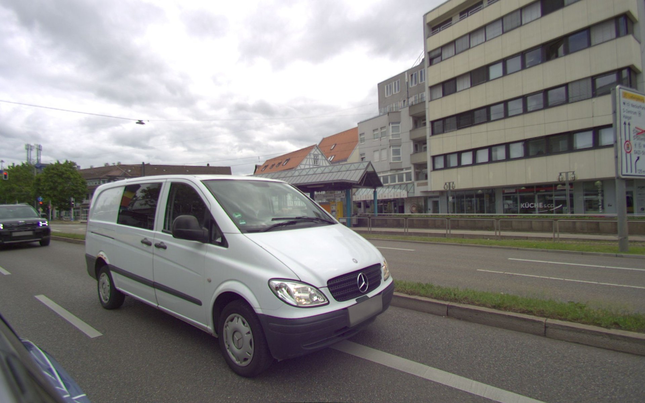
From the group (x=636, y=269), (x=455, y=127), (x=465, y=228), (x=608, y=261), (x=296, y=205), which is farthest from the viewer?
(x=455, y=127)

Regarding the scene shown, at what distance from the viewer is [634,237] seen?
53.5 feet

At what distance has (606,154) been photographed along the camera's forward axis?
24581mm

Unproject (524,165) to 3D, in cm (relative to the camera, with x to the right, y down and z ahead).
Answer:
(1800, -293, 2918)

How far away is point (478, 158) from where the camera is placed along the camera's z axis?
121ft

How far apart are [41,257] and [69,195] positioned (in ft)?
212

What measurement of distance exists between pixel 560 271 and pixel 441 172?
96.4ft

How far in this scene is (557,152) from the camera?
29.4 meters

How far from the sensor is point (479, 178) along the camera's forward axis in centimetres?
3248

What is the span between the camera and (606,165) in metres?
24.6

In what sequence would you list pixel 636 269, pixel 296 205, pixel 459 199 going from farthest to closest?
pixel 459 199, pixel 636 269, pixel 296 205

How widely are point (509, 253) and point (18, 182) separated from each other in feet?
336

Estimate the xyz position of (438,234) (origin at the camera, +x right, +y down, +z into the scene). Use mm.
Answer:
(6999, 1916, 19446)

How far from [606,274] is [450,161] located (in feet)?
97.9

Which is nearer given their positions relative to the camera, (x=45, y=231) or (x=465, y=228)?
(x=45, y=231)

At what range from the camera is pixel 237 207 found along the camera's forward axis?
481 centimetres

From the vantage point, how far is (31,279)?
292 inches

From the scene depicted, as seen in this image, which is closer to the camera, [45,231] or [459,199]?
[45,231]

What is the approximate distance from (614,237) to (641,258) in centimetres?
713

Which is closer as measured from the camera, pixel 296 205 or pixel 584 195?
pixel 296 205

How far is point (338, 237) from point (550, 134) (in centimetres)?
3053

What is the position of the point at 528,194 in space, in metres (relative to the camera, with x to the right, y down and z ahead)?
(19.66, -0.55, 31.25)

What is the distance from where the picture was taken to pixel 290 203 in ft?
15.3
